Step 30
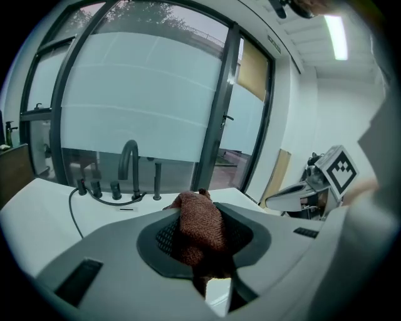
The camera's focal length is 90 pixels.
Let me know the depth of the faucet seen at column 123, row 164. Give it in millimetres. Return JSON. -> {"answer_mm": 195}
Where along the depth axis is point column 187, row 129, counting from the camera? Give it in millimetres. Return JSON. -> {"answer_mm": 877}
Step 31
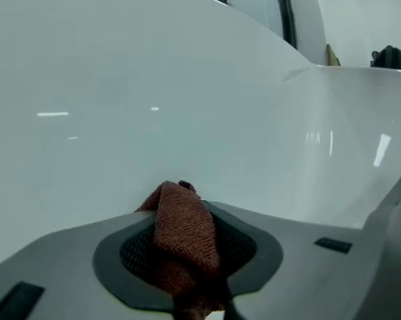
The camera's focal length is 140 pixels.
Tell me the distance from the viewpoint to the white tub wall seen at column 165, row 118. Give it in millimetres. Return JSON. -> {"answer_mm": 97}
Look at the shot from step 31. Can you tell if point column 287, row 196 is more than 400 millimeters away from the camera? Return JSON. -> {"answer": false}
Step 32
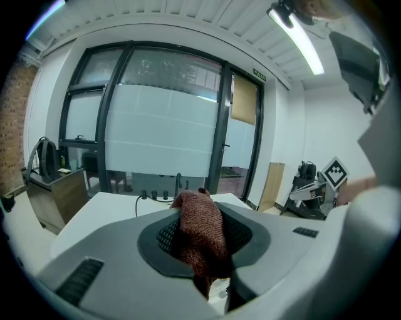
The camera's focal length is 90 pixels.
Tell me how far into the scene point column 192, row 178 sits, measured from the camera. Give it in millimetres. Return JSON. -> {"answer_mm": 1414}
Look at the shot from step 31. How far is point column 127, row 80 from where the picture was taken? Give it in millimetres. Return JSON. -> {"answer_mm": 79}
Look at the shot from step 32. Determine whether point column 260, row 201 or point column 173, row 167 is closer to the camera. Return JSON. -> {"answer": "point column 173, row 167"}
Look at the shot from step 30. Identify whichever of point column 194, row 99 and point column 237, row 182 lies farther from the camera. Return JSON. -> {"answer": "point column 237, row 182"}
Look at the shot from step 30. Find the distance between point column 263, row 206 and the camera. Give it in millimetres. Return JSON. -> {"answer_mm": 1312}
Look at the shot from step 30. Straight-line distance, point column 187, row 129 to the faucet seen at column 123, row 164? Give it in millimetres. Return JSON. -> {"answer_mm": 753}
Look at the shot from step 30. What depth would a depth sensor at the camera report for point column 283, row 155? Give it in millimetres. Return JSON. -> {"answer_mm": 1164}
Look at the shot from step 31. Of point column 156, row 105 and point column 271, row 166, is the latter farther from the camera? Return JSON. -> {"answer": true}
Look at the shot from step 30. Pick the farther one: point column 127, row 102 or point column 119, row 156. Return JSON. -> {"answer": "point column 119, row 156"}
